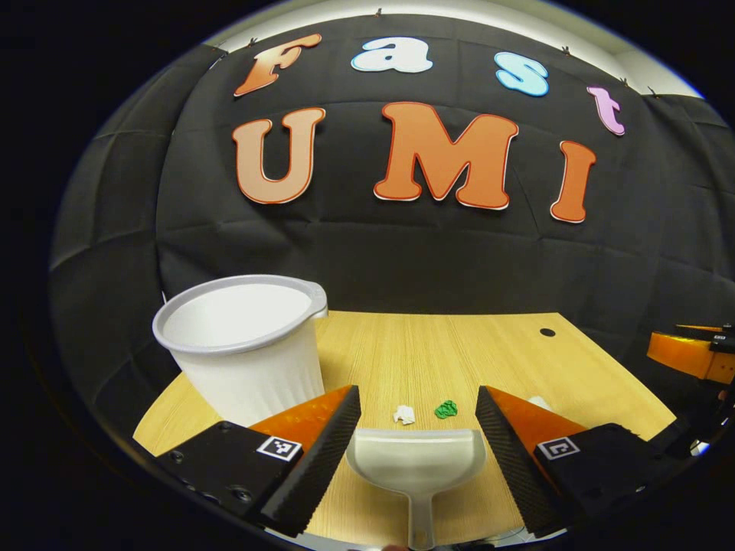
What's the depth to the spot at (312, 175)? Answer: Roughly 65.0 cm.
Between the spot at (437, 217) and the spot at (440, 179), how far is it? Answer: Roughly 12.7 cm.
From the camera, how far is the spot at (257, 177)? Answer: Roughly 65.2 cm.
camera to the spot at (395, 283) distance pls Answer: Roughly 74.0 cm.
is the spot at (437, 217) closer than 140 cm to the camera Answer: Yes.
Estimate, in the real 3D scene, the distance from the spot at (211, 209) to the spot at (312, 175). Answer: Roughly 40.2 cm.
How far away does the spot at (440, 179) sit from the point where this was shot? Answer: Roughly 59.9 cm.
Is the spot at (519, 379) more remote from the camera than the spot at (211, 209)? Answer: No.
